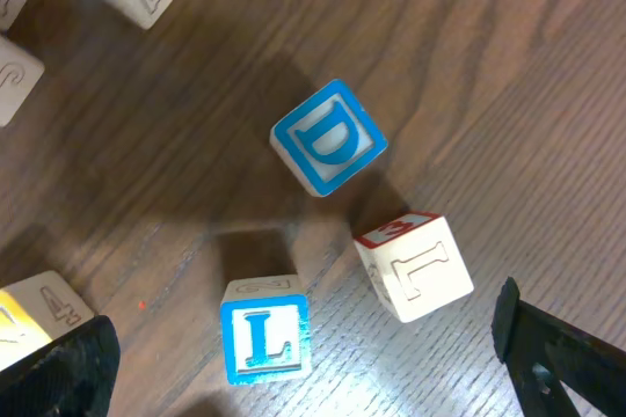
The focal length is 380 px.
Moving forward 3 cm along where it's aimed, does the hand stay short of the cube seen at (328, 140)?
yep
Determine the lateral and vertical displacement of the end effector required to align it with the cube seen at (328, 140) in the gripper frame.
right: 1.0 cm; up: 3.7 cm
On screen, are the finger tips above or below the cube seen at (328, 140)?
below
